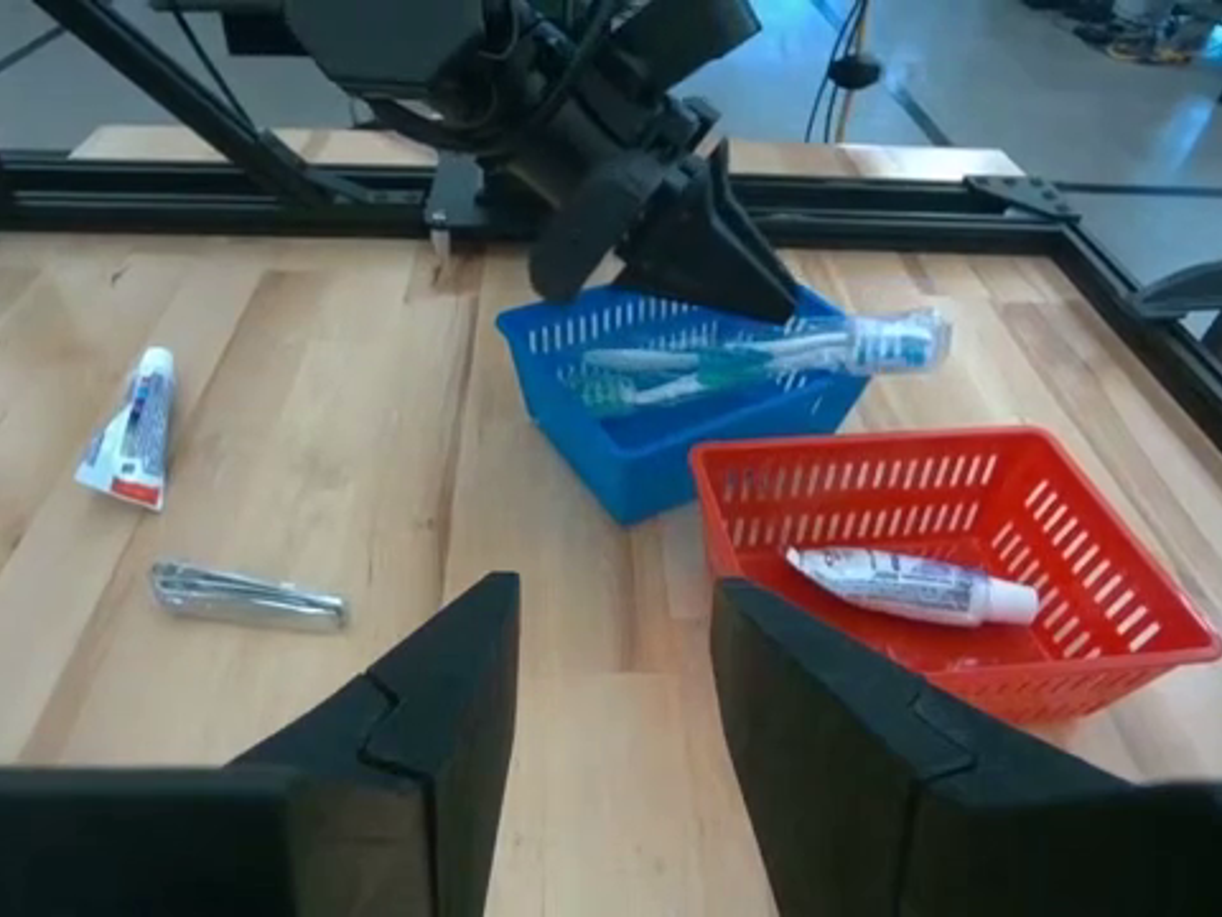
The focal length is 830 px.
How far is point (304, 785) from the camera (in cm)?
3.6
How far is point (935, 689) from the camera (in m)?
0.074
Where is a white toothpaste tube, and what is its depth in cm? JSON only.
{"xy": [905, 587], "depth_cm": 32.0}
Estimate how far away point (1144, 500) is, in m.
0.391
